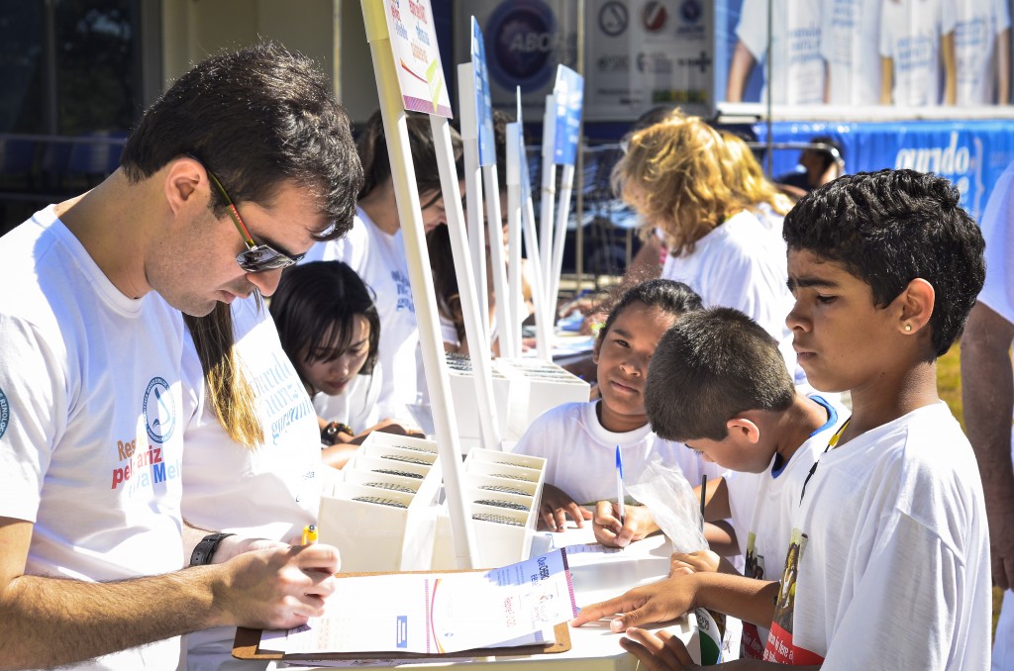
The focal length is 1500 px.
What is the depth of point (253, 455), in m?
1.62
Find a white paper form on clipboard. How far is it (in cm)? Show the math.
Position in the image: (442, 611)
Opposite edges: (286, 636), (572, 592)
Span in pixels = √((572 - 286)² + (636 - 592)²) = 289 px
Actual span ≈ 27.4 cm
Depth = focal length × actual span / span in pixels = 1500 × 27.4 / 289 = 142.2 cm
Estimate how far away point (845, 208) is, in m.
1.44
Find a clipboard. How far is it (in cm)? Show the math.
Position in the image: (253, 641)
Opposite edges: (233, 644), (570, 638)
Span in pixels = √((570 - 233)² + (644 - 638)²) = 337 px
Actual span ≈ 31.2 cm
Depth = focal length × actual span / span in pixels = 1500 × 31.2 / 337 = 138.9 cm
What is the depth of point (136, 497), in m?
1.42
